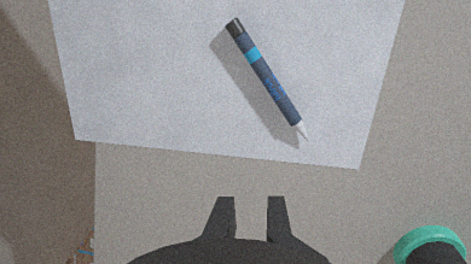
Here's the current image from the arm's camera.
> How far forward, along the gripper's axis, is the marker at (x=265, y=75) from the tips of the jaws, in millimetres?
216 mm
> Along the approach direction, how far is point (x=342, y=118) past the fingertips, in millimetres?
231 mm
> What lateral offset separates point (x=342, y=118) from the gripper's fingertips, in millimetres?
right by 88 mm
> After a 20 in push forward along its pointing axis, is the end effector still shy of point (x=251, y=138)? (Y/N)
N
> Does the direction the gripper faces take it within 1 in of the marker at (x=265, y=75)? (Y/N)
Y
